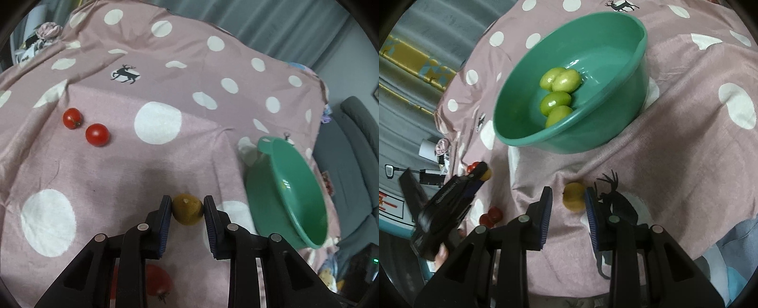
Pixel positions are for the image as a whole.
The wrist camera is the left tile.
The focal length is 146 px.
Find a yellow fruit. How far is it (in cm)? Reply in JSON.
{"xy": [187, 212], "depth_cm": 11.0}
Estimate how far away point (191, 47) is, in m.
0.391
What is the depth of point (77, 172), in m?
0.126
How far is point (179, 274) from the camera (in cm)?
11.1
